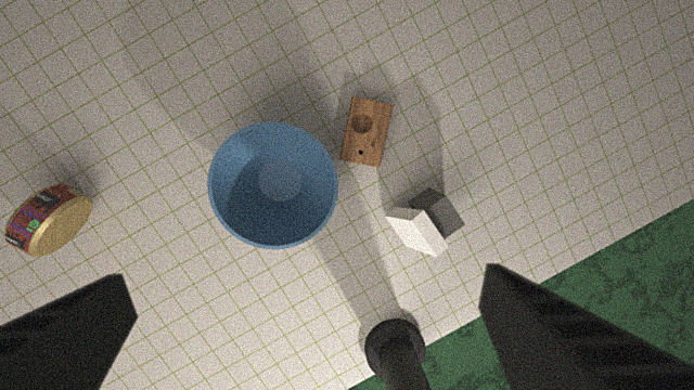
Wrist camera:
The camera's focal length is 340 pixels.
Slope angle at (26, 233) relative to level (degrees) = 2
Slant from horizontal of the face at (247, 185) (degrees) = 52
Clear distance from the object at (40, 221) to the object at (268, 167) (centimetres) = 15.9
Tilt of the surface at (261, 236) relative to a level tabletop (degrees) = 66
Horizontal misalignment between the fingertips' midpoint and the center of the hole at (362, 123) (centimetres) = 8.3
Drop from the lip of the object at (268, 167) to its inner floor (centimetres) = 6.5
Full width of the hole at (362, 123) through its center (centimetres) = 2.7
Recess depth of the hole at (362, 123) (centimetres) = 1.1
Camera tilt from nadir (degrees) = 11
